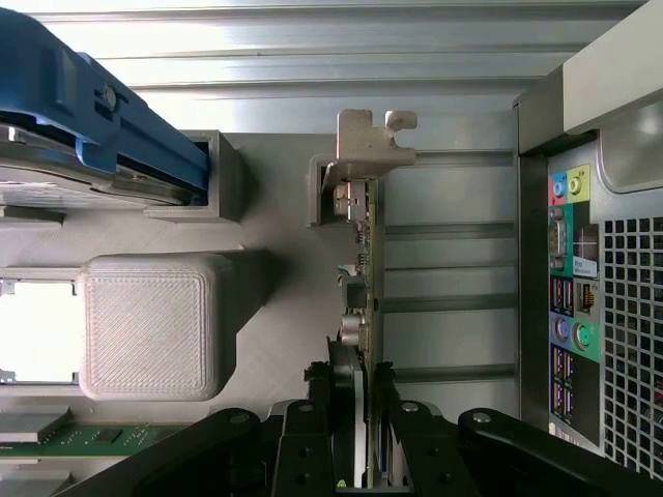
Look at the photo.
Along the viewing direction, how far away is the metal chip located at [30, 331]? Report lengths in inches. 7.9 inches.
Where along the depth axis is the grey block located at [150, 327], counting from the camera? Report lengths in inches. 3.0 inches.
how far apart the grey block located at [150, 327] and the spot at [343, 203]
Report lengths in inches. 3.7 inches.
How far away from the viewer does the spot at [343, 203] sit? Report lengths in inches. 6.1 inches.
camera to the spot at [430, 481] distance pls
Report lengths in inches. 2.9 inches.
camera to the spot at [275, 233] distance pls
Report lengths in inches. 8.6 inches.
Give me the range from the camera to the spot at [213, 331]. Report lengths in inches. 3.1 inches.
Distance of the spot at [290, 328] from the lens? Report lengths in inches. 8.7 inches.
